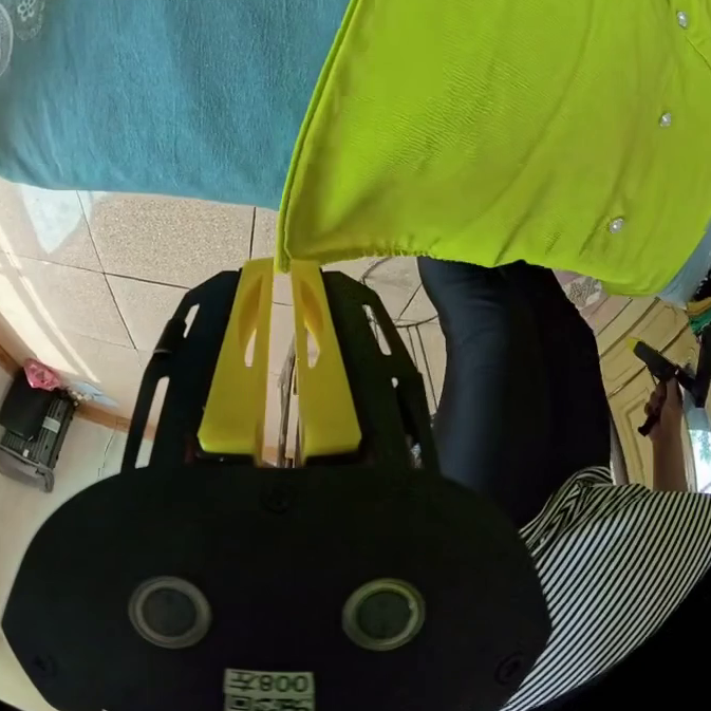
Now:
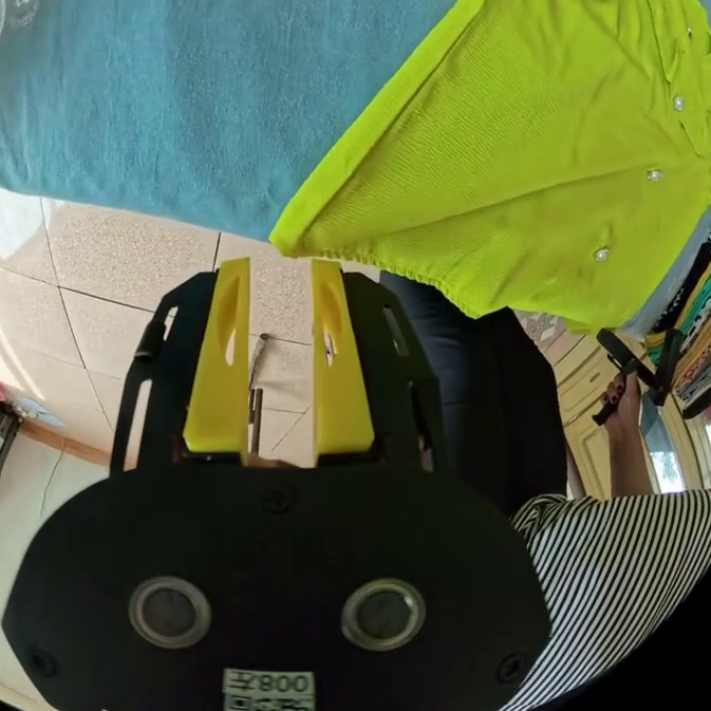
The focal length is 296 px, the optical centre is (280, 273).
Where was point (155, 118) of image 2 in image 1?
[169, 106]
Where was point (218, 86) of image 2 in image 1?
[223, 68]
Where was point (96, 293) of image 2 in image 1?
[140, 276]
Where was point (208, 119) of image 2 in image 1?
[218, 101]
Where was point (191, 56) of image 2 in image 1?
[194, 44]
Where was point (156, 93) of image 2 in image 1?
[167, 83]
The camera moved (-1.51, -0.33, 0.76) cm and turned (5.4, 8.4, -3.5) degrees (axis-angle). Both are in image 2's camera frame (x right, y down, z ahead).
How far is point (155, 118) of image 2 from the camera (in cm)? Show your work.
Match in image 1: (169, 106)
Lens distortion: too large to triangulate
Depth by eye ≈ 17.3 cm
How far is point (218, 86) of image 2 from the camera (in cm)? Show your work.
Match in image 1: (223, 68)
Lens distortion: too large to triangulate
Depth by eye ≈ 16.3 cm
